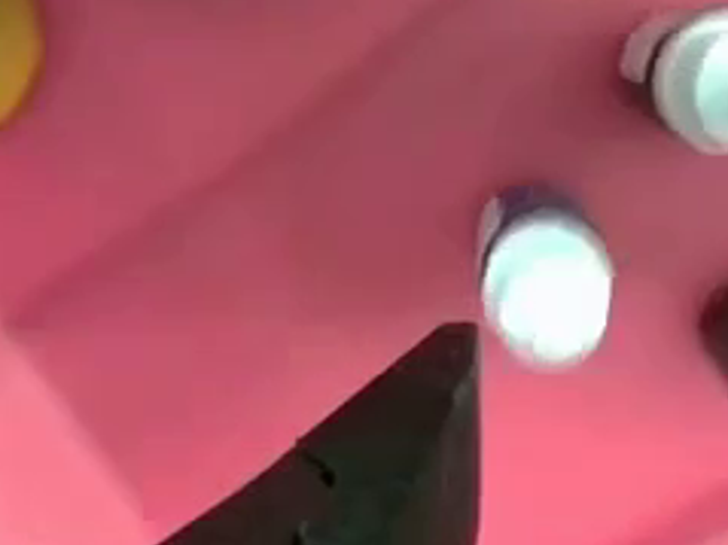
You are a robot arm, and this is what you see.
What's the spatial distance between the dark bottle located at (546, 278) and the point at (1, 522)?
Somewhere around 11.4 centimetres.
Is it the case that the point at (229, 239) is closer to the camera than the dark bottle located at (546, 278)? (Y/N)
N
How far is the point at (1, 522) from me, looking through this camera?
The depth is 18.9 centimetres.
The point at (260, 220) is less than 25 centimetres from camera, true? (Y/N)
Y
